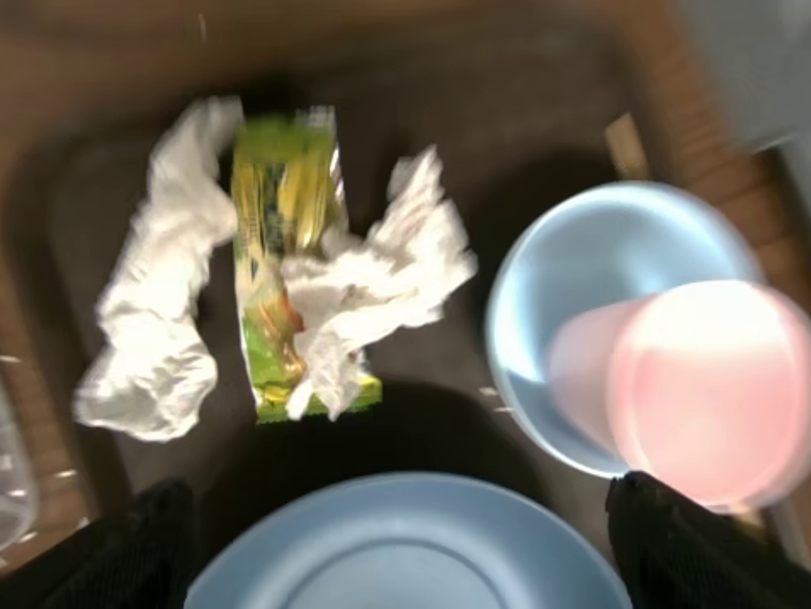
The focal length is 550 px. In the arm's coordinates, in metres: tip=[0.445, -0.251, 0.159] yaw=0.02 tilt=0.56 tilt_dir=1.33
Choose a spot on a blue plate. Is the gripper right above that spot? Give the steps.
Blue plate: at (402, 543)
Spot straight below the gripper: (344, 414)
Gap right in the image ≈ 0.029 m
Gap up in the image ≈ -0.062 m
Image right, in the arm's axes = (cos(yaw), sin(yaw)) = (cos(0.02), sin(0.02)) = (1.000, 0.020)
Image up, in the arm's axes = (-sin(yaw), cos(yaw)) = (-0.020, 1.000)
Move = gap right × image right + gap up × image up = 0.029 × (1.000, 0.020) + (-0.062) × (-0.020, 1.000) = (0.030, -0.061) m
Goal = tip + move = (0.445, -0.251) + (0.030, -0.061) = (0.475, -0.312) m
Distance to move = √(0.030² + (-0.061)²) = 0.068 m
Lined up (within 0.02 m)? 0.068 ≥ 0.02, so no
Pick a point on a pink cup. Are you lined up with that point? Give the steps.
Pink cup: at (689, 368)
Spot straight below the gripper: (344, 414)
Gap right in the image ≈ 0.112 m
Gap up in the image ≈ 0.022 m
Image right, in the arm's axes = (cos(yaw), sin(yaw)) = (cos(0.02), sin(0.02)) = (1.000, 0.020)
Image up, in the arm's axes = (-sin(yaw), cos(yaw)) = (-0.020, 1.000)
Move = gap right × image right + gap up × image up = 0.112 × (1.000, 0.020) + 0.022 × (-0.020, 1.000) = (0.112, 0.024) m
Goal = tip + move = (0.445, -0.251) + (0.112, 0.024) = (0.557, -0.227) m
Distance to move = √(0.112² + 0.024²) = 0.115 m
Lined up (within 0.02 m)? 0.115 ≥ 0.02, so no
